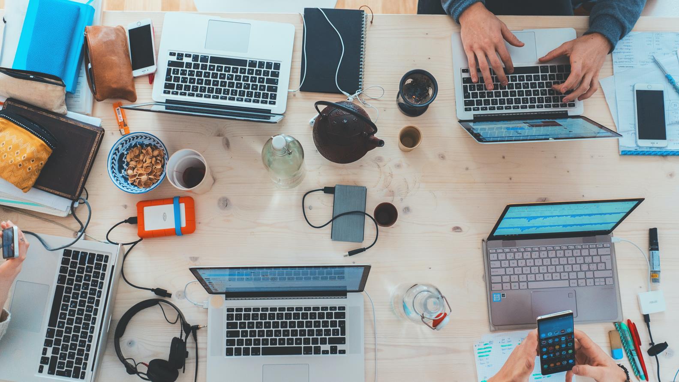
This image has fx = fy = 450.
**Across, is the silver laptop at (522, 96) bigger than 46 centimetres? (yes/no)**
no

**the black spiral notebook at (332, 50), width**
~14.1 centimetres

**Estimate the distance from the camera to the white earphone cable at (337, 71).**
~104.3 centimetres

